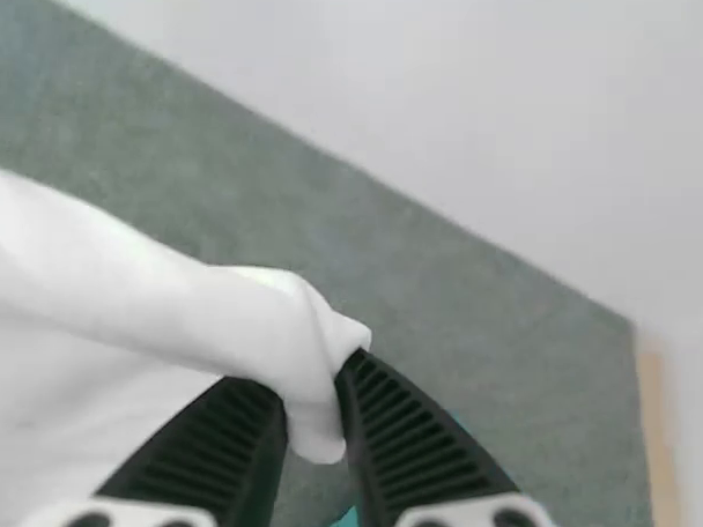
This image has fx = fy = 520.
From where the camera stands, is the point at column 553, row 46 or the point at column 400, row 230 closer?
The point at column 553, row 46.

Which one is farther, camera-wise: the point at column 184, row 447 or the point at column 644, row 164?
The point at column 644, row 164.

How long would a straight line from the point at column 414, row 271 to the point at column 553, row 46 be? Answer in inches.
9.4 inches.

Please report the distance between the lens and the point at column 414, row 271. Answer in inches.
21.1 inches.

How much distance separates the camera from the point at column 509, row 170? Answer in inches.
21.0 inches.

